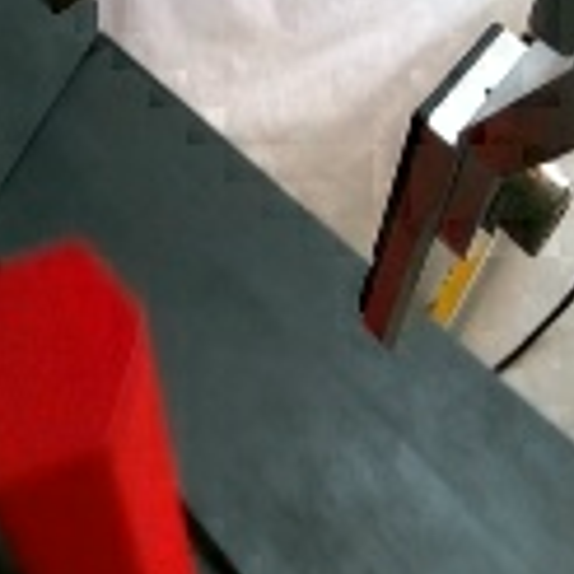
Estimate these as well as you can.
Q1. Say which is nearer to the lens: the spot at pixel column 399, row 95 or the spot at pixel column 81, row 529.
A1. the spot at pixel column 81, row 529

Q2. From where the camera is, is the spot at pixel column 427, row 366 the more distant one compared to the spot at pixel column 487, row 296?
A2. nope

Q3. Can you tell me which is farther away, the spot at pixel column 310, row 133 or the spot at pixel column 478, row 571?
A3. the spot at pixel column 310, row 133

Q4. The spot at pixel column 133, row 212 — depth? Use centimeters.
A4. about 53 centimeters

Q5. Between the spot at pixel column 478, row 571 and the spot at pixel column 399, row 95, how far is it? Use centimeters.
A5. about 32 centimeters

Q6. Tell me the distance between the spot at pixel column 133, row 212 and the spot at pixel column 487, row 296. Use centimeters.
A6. about 28 centimeters

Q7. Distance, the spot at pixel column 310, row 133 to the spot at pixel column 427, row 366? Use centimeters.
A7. about 23 centimeters

